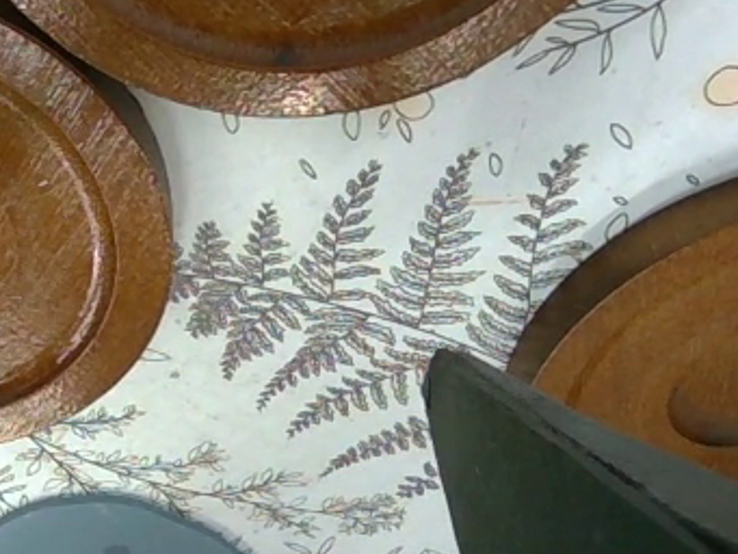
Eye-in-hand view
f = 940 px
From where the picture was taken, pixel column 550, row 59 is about 0.169 m away.
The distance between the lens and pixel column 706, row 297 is 0.202 m.
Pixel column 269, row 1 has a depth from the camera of 0.141 m.
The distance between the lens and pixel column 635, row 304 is 0.197 m.
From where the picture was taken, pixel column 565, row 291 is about 0.203 m away.
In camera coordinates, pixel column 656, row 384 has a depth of 0.218 m.
